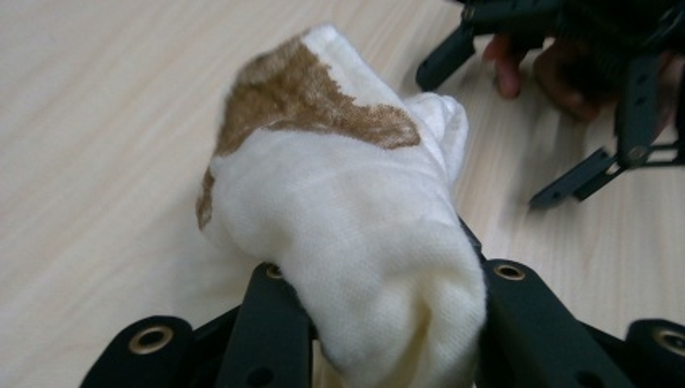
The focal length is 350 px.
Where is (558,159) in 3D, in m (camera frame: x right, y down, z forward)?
(0.131, -0.021, 0.211)

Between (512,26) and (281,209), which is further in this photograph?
(512,26)

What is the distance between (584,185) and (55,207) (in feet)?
0.78

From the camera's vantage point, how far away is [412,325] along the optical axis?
0.223 ft

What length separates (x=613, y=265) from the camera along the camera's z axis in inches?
6.95

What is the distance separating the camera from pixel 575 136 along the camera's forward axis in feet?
0.74

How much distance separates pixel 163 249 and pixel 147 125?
0.07 meters

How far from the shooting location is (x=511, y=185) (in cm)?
19.5

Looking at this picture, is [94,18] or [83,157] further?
[94,18]

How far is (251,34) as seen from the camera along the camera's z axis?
0.771ft

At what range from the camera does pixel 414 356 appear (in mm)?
68

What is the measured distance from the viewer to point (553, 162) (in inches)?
8.26

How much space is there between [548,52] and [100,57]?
0.923 ft

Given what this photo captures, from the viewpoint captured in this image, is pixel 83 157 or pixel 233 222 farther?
pixel 83 157

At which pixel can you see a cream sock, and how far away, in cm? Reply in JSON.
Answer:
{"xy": [348, 235], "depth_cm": 7.2}

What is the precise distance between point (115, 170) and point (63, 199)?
2.4cm

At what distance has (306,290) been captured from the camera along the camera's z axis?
7.1 centimetres

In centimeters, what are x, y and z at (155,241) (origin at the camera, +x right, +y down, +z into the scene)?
(-8.0, 2.0, 15.0)
